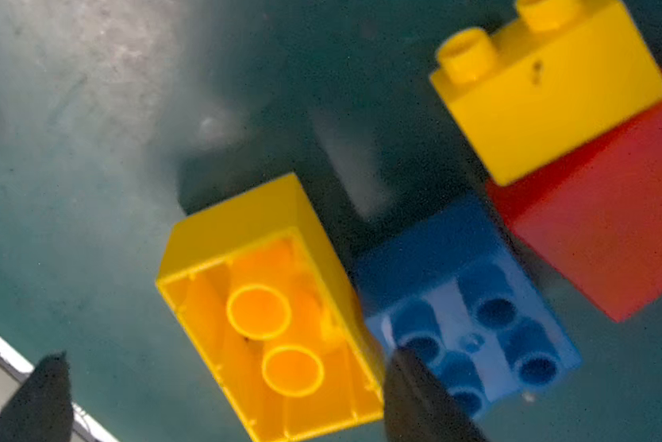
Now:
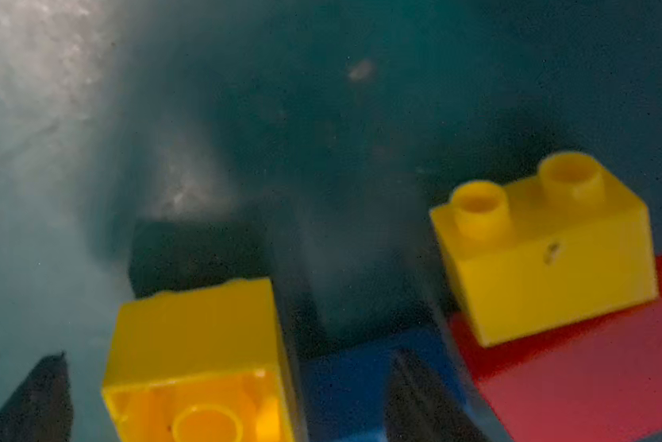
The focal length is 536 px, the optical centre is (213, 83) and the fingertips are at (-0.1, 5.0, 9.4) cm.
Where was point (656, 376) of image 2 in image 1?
out of view
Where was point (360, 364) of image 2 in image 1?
[405, 243]
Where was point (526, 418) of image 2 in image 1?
[575, 257]
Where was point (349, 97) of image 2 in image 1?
out of view
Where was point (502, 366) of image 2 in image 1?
[529, 204]
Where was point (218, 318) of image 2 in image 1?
[249, 213]
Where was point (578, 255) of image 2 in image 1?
[566, 69]
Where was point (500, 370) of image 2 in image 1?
[528, 210]
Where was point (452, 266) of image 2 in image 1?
[454, 118]
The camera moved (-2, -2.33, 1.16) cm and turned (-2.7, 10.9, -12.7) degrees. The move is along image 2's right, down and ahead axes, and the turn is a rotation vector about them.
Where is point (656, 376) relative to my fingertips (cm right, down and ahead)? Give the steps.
Same point in image 1: out of view, so can't triangulate
Depth by eye: about 10.3 cm
Right of the camera: about 8.5 cm
Down from the camera: about 5.3 cm
From the fingertips = (right, down, depth) - fingertips = (8.5, 5.3, 10.3) - (-0.1, 5.0, 9.4) = (8.6, 0.3, 0.9) cm
Would closing now pinch that exact spot? no
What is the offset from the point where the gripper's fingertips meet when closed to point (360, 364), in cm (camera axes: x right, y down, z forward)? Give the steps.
Same point in image 1: (405, 243)
Lens distortion: small
Without the rotation = (405, 243) rotated by (2.7, -10.9, 12.7) degrees = (261, 235)
Parallax in y = 235 - 364 = -129 px
Pixels from centre = 235 - 83 = 152 px
Depth = (focal length * move down - pixels from centre * move ahead) / parallax = (536 * (-2.33) - 152 * 1.16) / (-129) = (-1248.88 - 176.32) / (-129) = -1425.2 / (-129) = 11.0 cm
Right of the camera: about 3.1 cm
Down from the camera: about 5.5 cm
From the fingertips = (right, down, depth) - fingertips = (3.1, 5.5, 11.0) - (-0.1, 5.0, 9.4) = (3.2, 0.5, 1.6) cm
Would closing now pinch that exact spot? maybe
